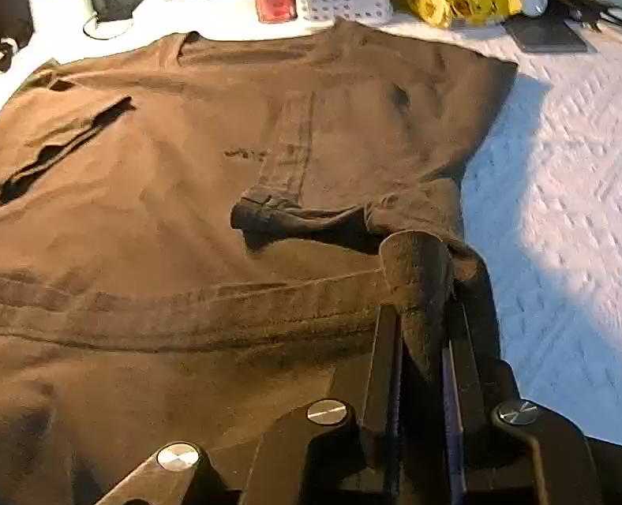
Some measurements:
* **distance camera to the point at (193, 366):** 20.2 cm
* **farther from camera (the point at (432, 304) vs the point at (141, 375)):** The point at (141, 375)
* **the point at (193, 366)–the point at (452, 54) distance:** 30.0 cm
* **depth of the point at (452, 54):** 35.0 cm
